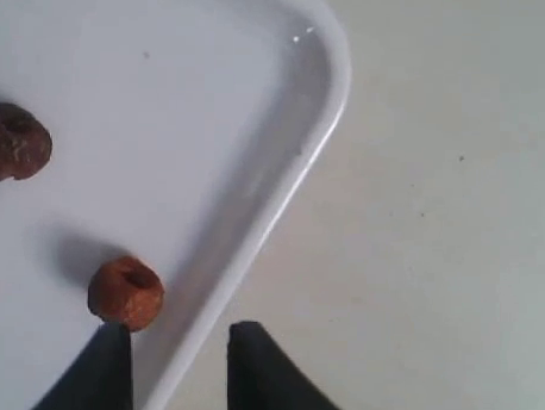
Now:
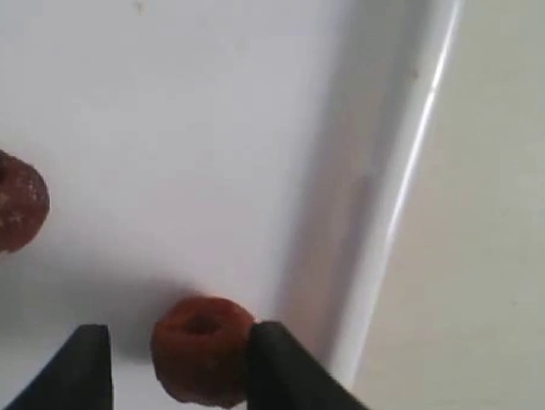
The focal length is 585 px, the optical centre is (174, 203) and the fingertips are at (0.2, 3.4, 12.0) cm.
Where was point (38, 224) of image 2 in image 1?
[39, 168]
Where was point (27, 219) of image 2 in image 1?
[33, 163]
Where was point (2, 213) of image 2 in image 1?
[20, 153]
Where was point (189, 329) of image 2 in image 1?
[127, 278]
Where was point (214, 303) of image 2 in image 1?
[143, 267]
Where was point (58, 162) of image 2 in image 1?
[65, 135]
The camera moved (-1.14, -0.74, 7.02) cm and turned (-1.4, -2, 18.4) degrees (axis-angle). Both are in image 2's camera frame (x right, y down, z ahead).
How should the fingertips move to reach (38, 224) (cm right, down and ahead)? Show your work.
Match in image 1: (39, 168)
Lens distortion: small
With the camera's turn undone = (39, 168) rotated by (1.4, 2, -18.4) degrees = (54, 195)
Shift in y = 195 - 224 = -29 px
Pixels from centre = 195 - 203 = -8 px
Depth = (focal length · move down - pixels from centre · move ahead) / shift = (585 · (-0.74) - (-8) · 7.02) / (-29) = (-432.9 - (-56.16)) / (-29) = -376.74 / (-29) = 13.0 cm
Right of the camera = (x - centre x) · depth / focal length = (38 - 174) · 13.0 / 585 = -3.0 cm
Down from the camera = (y - centre y) · depth / focal length = (224 - 203) · 13.0 / 585 = 0.5 cm
From the fingertips = (right, down, depth) - fingertips = (-3.0, 0.5, 13.0) - (0.2, 3.4, 12.0) = (-3.2, -2.9, 1.0) cm
Between the fingers? no
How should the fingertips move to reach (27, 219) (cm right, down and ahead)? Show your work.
Match in image 1: (33, 163)
Lens distortion: small
With the camera's turn undone = (33, 163) rotated by (1.4, 2, -18.4) degrees = (46, 192)
Shift in y = 192 - 219 = -27 px
Pixels from centre = 192 - 203 = -11 px
Depth = (focal length · move down - pixels from centre · move ahead) / shift = (585 · (-0.74) - (-11) · 7.02) / (-27) = (-432.9 - (-77.22)) / (-27) = -355.68 / (-27) = 13.2 cm
Right of the camera = (x - centre x) · depth / focal length = (27 - 174) · 13.2 / 585 = -3.3 cm
Down from the camera = (y - centre y) · depth / focal length = (219 - 203) · 13.2 / 585 = 0.4 cm
From the fingertips = (right, down, depth) - fingertips = (-3.3, 0.4, 13.2) - (0.2, 3.4, 12.0) = (-3.5, -3.0, 1.2) cm
Between the fingers? no
